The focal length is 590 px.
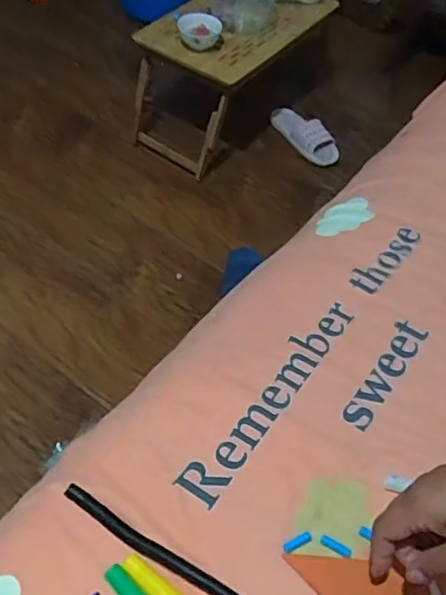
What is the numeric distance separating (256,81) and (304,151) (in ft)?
0.76

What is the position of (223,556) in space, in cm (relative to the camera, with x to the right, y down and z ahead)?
(0.0, 21.6, 49.4)

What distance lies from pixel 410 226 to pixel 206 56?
81.3cm

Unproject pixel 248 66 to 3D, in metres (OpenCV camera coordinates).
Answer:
(0.062, -0.555, 1.400)

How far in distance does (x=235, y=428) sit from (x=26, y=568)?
213 mm

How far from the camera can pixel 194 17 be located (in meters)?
1.39

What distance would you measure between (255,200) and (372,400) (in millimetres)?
972

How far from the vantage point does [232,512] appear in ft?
1.71

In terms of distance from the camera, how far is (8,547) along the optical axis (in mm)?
500

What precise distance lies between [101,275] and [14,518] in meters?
0.81

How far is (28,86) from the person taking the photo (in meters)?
1.84

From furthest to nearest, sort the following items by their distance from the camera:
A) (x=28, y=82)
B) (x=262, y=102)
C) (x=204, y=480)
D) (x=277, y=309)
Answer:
(x=28, y=82), (x=262, y=102), (x=277, y=309), (x=204, y=480)

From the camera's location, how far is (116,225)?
140.6 centimetres

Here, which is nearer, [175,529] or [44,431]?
[175,529]

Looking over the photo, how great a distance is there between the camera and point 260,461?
55.1 cm

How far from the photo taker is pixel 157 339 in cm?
120.0

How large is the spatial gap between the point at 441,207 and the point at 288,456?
16.87 inches

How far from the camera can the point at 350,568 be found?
1.623ft

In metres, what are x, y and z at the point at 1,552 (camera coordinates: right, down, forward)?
(-0.183, 0.212, 0.497)

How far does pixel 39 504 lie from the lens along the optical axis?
1.725ft

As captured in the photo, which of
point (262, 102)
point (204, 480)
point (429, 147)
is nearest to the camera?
point (204, 480)

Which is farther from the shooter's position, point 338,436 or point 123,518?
point 338,436

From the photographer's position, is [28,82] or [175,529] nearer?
[175,529]
